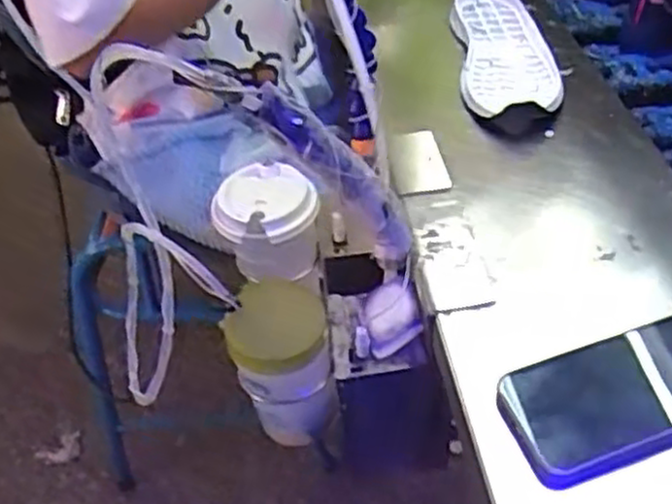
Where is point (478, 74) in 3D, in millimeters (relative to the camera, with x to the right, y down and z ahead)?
(151, -187, 772)

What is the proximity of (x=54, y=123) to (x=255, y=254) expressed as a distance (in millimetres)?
407

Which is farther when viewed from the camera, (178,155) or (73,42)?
(178,155)

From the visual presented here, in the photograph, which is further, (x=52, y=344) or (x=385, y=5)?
(x=52, y=344)

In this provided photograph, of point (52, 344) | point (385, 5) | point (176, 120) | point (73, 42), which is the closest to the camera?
point (73, 42)

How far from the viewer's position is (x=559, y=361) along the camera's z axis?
464mm

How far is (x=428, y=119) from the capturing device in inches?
29.86

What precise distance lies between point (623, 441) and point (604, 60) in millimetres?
576

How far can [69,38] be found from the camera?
0.633 m

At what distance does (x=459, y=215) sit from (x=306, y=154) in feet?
0.521

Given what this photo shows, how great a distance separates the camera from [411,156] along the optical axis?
66.5 cm

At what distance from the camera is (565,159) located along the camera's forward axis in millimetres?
649

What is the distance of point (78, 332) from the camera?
43.99 inches

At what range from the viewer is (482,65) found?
0.779m

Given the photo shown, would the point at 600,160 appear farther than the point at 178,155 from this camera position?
No

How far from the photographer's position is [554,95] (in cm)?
69.6

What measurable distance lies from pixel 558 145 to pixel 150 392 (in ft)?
1.437

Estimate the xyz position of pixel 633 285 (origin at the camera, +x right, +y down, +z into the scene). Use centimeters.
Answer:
(23.5, 2.6, 55.6)

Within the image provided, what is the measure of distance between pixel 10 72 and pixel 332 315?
559 millimetres

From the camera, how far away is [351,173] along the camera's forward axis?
1.700 feet

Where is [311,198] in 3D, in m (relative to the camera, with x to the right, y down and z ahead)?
(-0.019, -0.046, 0.657)

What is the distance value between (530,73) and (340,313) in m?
0.342

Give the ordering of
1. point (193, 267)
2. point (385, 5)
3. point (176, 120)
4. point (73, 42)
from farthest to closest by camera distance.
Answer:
point (385, 5), point (176, 120), point (73, 42), point (193, 267)
